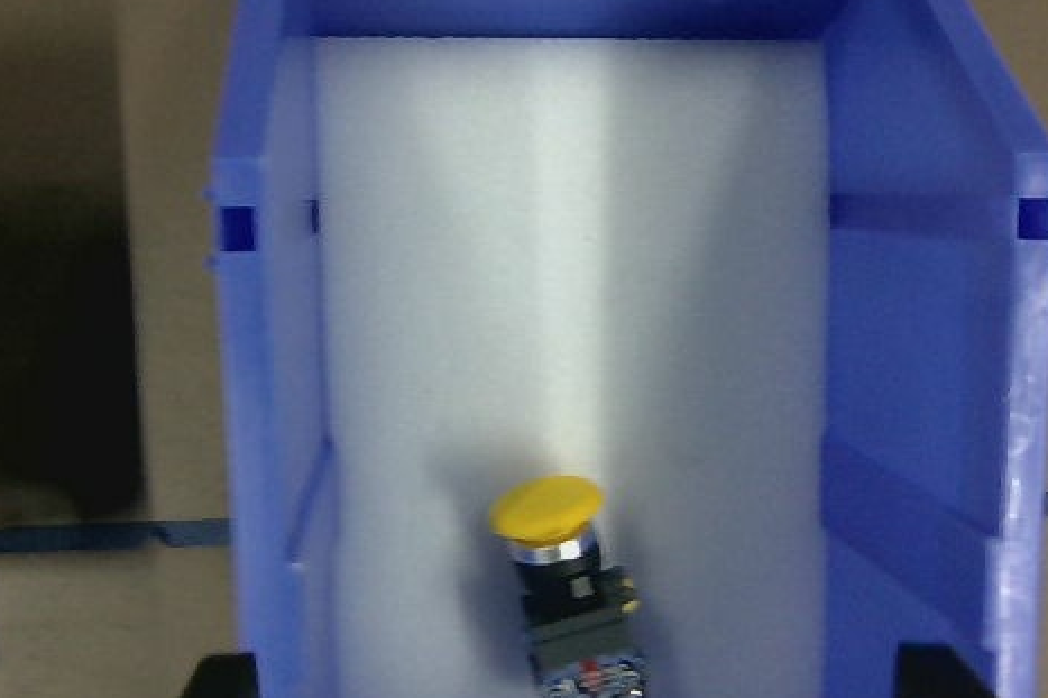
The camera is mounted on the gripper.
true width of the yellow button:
3 centimeters
